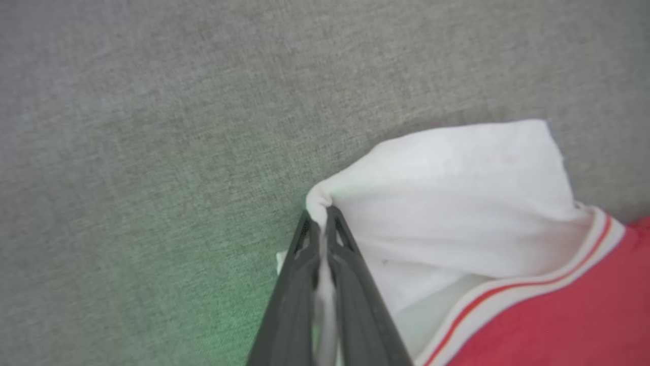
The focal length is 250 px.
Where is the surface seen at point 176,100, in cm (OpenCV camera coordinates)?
(-6.4, -3.3, 10.9)

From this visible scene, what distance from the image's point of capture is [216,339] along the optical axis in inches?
4.56

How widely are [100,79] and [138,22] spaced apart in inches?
1.19

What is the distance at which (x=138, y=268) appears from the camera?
0.112 metres

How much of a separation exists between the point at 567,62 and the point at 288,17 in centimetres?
14.4

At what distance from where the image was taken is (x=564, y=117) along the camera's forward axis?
12.4cm

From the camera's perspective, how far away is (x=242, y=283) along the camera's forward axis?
0.112 metres

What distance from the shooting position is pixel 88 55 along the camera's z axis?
0.105m

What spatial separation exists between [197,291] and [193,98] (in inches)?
3.47

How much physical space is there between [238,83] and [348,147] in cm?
5.7

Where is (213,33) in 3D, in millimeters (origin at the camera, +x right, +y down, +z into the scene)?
(-48, -62, 108)

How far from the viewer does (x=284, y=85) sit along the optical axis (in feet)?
0.369

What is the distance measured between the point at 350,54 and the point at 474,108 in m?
0.066

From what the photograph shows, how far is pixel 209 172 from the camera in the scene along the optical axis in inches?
4.40

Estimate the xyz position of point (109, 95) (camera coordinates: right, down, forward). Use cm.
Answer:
(-9.4, -3.5, 10.7)

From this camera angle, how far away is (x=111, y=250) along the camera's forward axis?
0.110 m

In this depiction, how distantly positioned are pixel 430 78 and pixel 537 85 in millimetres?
58

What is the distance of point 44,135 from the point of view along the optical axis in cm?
10.6
